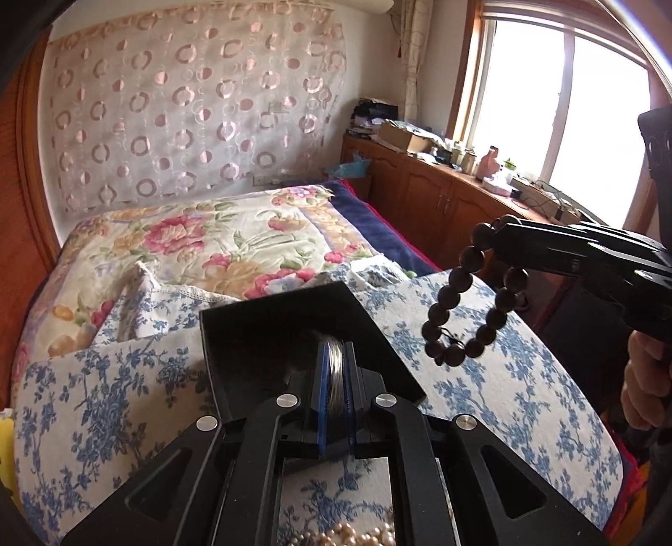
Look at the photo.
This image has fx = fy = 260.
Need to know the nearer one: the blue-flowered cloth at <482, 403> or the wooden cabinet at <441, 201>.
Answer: the blue-flowered cloth
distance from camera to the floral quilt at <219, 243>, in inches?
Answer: 33.1 inches
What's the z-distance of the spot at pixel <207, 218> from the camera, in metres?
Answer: 0.961 metres
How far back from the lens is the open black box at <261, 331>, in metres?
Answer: 0.206 metres
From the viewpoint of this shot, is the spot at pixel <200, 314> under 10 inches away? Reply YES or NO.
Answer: YES
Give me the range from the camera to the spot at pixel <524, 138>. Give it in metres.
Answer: 1.135 metres
